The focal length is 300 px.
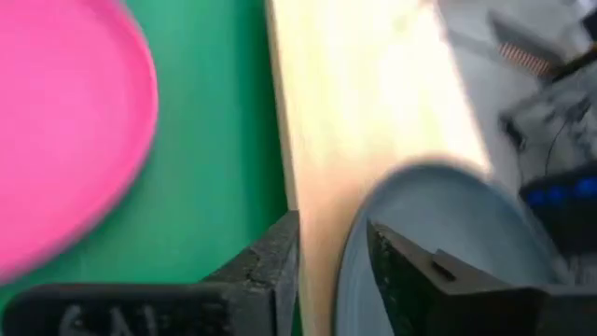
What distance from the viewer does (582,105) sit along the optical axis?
2079 mm

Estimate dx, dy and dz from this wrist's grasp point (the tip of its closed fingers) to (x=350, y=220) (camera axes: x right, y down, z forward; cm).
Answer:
(1.9, 1.1, 6.7)

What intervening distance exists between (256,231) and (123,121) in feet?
0.323

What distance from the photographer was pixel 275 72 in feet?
0.631

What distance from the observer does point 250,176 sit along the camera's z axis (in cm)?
20.2

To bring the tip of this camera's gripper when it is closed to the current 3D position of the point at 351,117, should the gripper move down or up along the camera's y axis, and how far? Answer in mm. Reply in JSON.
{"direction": "up", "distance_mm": 54}

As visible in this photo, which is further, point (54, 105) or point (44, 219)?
point (54, 105)

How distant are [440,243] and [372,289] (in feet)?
0.223

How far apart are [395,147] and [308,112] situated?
0.241 feet

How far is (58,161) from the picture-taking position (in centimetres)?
14.8

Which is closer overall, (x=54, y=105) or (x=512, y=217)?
(x=54, y=105)

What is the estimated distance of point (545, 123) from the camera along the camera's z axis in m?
2.311

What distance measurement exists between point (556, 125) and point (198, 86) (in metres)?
2.893

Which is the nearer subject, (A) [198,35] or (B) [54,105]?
(B) [54,105]

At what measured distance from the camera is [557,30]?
3.335 m

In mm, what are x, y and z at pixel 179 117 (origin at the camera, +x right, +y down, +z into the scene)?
(-77, -34, 194)

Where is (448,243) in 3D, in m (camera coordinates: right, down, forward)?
(0.100, 0.049, 0.201)

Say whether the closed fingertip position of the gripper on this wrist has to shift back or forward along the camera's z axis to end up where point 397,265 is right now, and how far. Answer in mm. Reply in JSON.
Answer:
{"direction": "back", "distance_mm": 33}

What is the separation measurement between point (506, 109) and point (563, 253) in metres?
1.037

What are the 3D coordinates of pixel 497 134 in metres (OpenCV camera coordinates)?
(1.353, -0.237, 2.040)

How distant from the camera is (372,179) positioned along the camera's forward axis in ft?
0.641

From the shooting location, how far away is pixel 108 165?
0.152 metres

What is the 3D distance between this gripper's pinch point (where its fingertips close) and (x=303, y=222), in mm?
52

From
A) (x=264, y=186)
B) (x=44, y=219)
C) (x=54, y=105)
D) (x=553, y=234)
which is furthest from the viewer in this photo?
(x=553, y=234)

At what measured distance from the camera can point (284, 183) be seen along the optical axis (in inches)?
8.36

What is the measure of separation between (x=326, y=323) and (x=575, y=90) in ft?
8.929

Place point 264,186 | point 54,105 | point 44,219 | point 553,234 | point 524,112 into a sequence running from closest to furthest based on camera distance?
point 44,219 → point 54,105 → point 264,186 → point 553,234 → point 524,112
